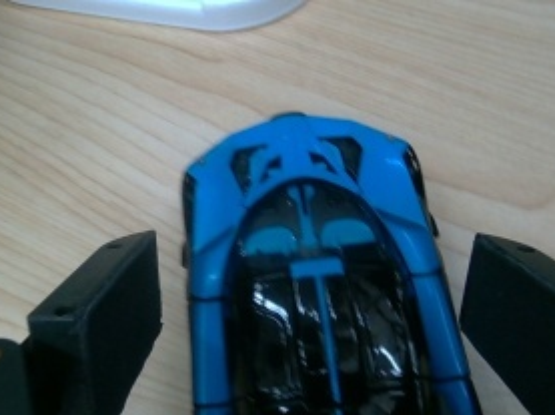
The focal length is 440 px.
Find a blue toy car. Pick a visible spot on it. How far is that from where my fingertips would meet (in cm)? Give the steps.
Where the fingertips would meet: at (302, 265), depth ≈ 11.2 cm
Blue toy car: at (335, 393), depth ≈ 7.7 cm
Ahead = object depth - fingertip depth = 7.7 - 11.2 = -3.5 cm
Right of the fingertips ≈ 0.3 cm
Down from the fingertips ≈ 2.1 cm
Distance = √(ahead² + right² + down²) = √((-3.5)² + 0.3² + 2.1²) = 4.1 cm
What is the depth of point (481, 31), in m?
0.170
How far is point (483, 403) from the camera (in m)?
0.115
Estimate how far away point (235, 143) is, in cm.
10.7
